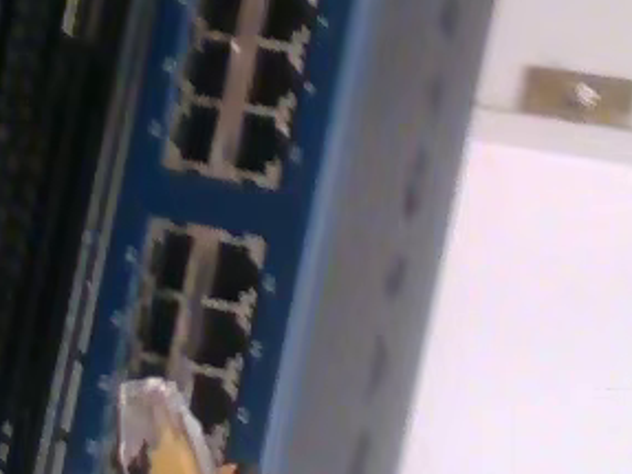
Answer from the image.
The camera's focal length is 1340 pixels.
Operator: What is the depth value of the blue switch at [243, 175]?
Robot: 28.3 cm
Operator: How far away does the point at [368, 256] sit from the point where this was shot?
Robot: 34.6 cm
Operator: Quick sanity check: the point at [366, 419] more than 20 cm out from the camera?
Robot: yes
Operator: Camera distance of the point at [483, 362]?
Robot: 229.8 cm
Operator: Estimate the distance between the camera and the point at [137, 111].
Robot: 28.6 cm
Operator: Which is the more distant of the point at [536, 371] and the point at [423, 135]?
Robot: the point at [536, 371]
